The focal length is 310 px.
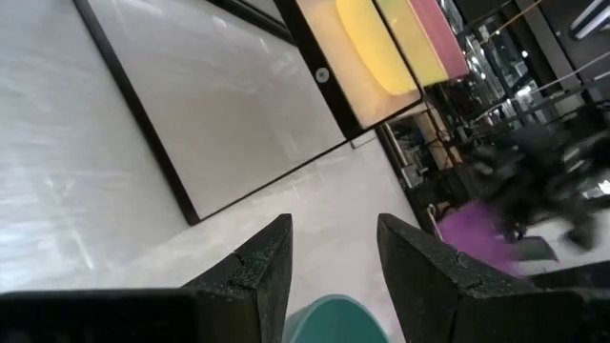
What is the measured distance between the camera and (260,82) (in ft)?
1.298

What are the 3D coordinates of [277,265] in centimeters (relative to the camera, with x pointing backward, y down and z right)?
(-7.5, 2.2, -0.7)

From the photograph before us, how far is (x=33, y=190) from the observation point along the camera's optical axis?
0.158 metres

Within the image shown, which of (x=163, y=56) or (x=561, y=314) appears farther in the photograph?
(x=163, y=56)

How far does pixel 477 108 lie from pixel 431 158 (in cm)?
172.6

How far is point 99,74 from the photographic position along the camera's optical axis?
21.5 cm

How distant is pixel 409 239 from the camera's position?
8.3 centimetres

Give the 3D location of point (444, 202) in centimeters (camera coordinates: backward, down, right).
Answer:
(-71.4, 6.4, 31.8)

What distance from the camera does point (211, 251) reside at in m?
0.235

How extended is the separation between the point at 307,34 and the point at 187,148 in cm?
14.6

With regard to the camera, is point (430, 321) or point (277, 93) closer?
point (430, 321)

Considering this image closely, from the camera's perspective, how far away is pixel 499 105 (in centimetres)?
314.1

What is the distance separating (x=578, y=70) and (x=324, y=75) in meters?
3.916

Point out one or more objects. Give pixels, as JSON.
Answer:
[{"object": "dark green bowl", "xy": [328, 319]}]

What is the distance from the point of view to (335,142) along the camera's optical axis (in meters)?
0.516

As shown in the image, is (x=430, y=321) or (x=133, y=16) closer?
(x=430, y=321)

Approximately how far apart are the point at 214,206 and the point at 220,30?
0.769ft

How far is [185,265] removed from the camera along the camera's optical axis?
213 mm
